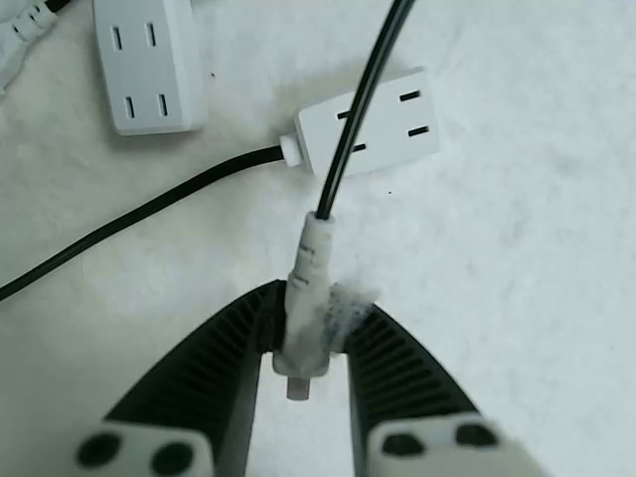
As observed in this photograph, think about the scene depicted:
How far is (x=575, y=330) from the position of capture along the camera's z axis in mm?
184

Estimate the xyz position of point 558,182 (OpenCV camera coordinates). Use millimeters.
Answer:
(89, -22, 173)

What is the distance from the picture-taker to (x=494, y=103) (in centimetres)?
16.9

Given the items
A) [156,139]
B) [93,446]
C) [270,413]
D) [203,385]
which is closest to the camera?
[93,446]

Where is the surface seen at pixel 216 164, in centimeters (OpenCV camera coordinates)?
(-4.3, -2.9, 17.4)

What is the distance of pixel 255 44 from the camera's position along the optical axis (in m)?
0.166

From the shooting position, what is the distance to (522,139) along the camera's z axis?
0.560 feet

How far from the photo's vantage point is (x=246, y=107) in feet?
0.558

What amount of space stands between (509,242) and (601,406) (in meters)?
0.083

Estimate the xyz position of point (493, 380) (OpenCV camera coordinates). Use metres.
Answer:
(0.070, 0.059, 0.189)

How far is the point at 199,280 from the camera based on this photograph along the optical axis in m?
0.183

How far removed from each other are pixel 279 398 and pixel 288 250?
0.065 metres

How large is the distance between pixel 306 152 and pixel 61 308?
0.122m

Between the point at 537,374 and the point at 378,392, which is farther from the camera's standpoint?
the point at 537,374

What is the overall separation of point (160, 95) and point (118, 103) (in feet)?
0.049

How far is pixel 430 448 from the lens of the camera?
0.073 meters

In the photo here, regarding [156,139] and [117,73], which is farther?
[156,139]

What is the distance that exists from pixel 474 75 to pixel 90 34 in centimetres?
14.3

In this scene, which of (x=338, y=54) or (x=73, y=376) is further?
(x=73, y=376)

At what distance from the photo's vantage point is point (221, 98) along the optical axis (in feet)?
0.557

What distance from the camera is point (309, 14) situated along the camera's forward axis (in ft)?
0.538

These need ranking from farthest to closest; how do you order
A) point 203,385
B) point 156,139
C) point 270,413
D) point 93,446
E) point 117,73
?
1. point 270,413
2. point 156,139
3. point 117,73
4. point 203,385
5. point 93,446

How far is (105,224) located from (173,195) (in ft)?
0.097
